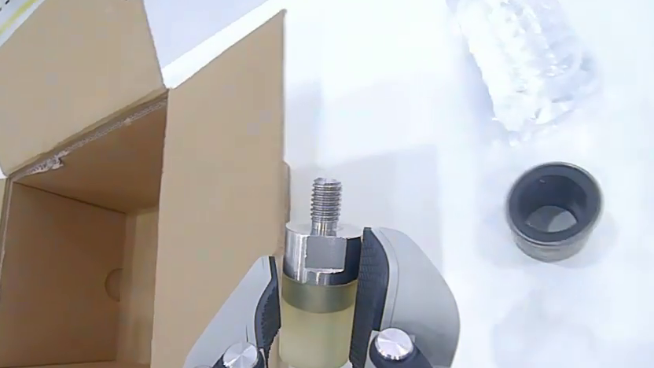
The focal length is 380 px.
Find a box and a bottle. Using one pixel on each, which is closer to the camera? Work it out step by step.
Box: at (75, 277), depth: about 49.4 cm
Bottle: at (537, 70), depth: about 27.5 cm
Comparison: 27.5 < 49.4
Closer to the camera: bottle
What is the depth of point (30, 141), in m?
0.389
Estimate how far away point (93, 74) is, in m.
0.318
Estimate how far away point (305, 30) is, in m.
0.436
